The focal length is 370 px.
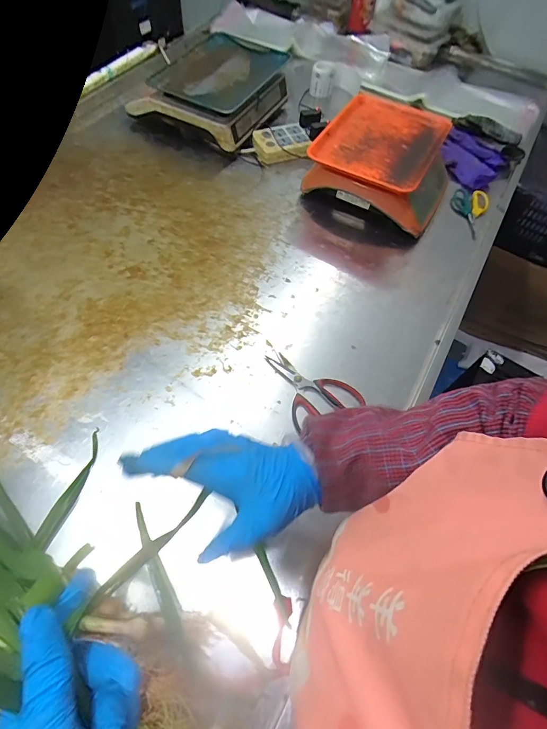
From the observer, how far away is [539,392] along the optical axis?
33.0cm

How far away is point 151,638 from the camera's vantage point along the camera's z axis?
436 mm

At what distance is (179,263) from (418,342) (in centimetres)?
49.6

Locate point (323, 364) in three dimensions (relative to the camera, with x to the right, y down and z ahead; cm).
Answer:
(8.7, 0.0, 65.7)

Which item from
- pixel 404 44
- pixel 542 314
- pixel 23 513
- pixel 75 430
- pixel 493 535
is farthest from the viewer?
pixel 542 314

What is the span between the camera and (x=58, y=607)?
25.3 cm

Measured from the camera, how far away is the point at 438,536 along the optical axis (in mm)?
211

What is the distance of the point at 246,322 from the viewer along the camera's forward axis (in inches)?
27.41

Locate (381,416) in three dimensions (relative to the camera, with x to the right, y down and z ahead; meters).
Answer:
(0.105, 0.051, 0.362)

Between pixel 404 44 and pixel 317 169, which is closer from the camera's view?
pixel 317 169

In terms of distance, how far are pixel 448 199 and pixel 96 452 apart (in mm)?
907

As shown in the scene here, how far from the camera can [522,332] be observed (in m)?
1.49

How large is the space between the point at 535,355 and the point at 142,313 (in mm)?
1584

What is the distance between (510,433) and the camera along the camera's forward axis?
1.056ft

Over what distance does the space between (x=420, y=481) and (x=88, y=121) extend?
117.0cm

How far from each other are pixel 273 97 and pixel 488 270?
889mm

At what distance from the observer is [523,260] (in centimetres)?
122.9

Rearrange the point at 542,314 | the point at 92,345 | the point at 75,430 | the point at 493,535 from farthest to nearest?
the point at 542,314
the point at 92,345
the point at 75,430
the point at 493,535

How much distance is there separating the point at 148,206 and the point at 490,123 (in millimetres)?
885

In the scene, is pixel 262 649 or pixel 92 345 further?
pixel 92 345

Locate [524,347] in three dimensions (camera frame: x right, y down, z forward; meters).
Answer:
(1.036, -0.071, 1.544)

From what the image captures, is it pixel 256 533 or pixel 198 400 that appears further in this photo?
pixel 198 400

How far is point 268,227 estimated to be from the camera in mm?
823
